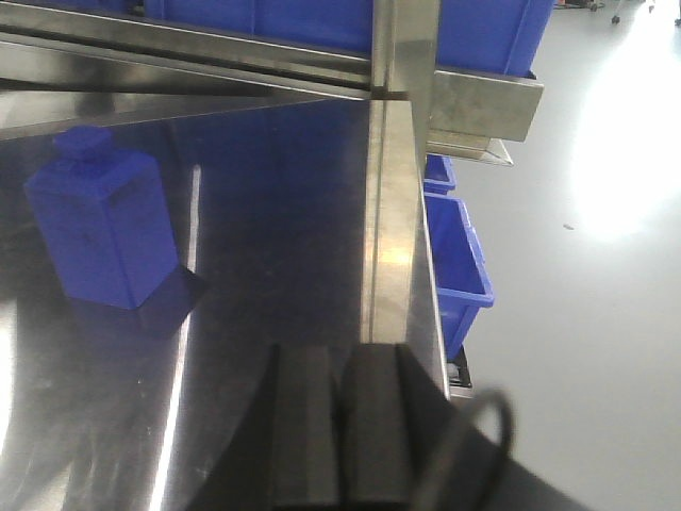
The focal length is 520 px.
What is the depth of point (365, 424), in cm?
8.8
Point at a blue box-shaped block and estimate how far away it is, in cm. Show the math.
Pixel: (98, 201)
Edges: (72, 129), (140, 303)
Size in pixels = sqrt((140 - 72)^2 + (303 - 129)^2) = 187 px
Real size ≈ 9.4 cm
Distance = focal length * real size / size in pixels = 520 * 9.4 / 187 = 26.1 cm
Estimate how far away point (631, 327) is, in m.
1.657
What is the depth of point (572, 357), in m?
1.552
